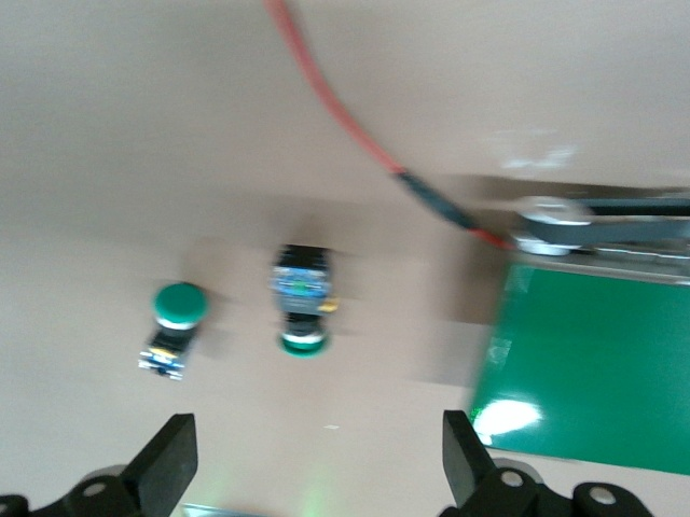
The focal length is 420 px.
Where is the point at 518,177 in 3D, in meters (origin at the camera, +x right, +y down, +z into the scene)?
(0.101, -0.051, 0.249)

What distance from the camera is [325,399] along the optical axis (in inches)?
15.18

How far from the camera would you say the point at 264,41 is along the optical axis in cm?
22.5

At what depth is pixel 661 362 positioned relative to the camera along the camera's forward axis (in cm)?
22.6

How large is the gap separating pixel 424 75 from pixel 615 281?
0.14m

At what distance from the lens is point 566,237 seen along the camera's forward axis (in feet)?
0.63

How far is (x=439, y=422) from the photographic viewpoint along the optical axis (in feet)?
1.26

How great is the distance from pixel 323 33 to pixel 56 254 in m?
0.27

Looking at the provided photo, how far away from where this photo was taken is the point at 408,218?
10.78 inches

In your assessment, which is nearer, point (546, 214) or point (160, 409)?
point (546, 214)

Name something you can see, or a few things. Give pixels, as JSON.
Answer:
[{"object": "red wire", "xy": [334, 107]}]

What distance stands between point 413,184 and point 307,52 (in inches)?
3.81

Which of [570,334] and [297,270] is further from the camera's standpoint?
[297,270]

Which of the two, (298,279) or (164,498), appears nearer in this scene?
(164,498)

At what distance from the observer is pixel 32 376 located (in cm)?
42.1

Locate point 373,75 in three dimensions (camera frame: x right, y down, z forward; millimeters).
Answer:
(14, -103, 228)

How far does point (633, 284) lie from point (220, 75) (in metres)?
0.24

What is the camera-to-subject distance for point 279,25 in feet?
0.72
